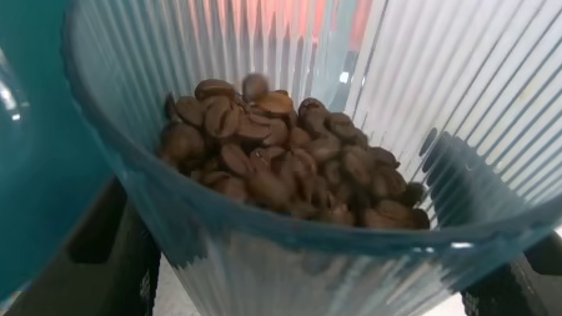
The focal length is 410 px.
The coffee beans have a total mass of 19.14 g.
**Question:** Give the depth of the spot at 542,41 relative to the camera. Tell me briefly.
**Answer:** I'd estimate 4 inches.

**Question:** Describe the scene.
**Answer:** A close-up view looks into a translucent, ribbed container with a teal tint, holding a pile of dark brown coffee beans. Dark gripper parts show at the lower corners, and a teal surface fills the left edge.

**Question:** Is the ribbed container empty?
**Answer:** No, there are coffee beans in it.

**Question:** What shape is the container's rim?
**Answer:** The rim is rounded.

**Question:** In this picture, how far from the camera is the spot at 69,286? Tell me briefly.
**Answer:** The spot at 69,286 sits about 3 inches away.

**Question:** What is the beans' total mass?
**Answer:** 19.14 g

